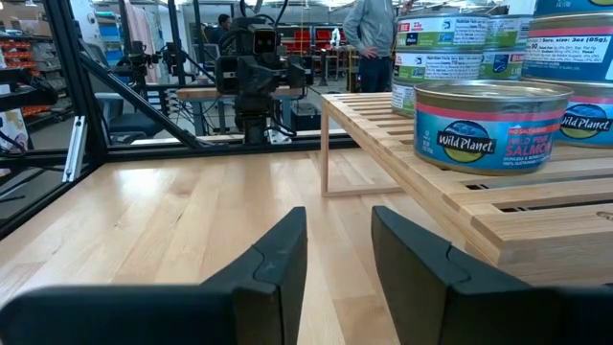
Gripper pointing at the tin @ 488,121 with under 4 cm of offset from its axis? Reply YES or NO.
NO
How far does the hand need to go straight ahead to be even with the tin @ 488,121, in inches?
2.6 in
